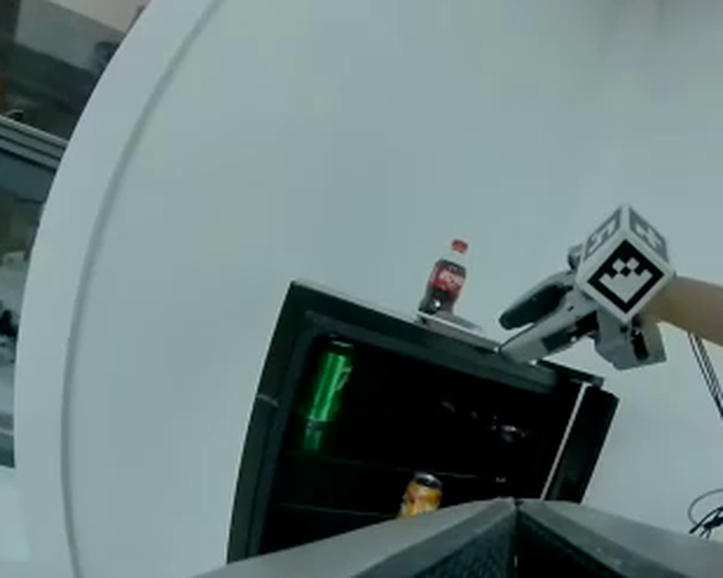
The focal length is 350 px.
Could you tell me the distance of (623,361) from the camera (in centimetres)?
29.7

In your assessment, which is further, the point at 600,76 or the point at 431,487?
the point at 600,76

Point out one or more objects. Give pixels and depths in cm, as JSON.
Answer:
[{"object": "fridge", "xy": [382, 429], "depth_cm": 59.9}]

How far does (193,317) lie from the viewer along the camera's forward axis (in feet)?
2.14

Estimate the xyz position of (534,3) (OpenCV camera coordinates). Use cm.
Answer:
(41.2, -85.5, 81.8)

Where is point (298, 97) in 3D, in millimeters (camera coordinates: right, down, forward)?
(-134, -352, 668)

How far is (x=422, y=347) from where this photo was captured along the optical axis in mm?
367

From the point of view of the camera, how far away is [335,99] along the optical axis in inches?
27.15

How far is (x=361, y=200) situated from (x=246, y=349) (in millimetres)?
356

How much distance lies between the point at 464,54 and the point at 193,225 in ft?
2.25

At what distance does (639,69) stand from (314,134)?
3.375 feet

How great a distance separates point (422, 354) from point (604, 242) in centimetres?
21.3

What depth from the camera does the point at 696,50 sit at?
67.1 centimetres

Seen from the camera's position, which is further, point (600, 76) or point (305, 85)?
point (600, 76)

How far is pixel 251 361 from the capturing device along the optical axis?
2.267ft

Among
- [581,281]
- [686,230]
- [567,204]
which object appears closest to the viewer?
[581,281]

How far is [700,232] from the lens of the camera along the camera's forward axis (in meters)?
0.56

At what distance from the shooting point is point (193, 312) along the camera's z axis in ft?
2.14
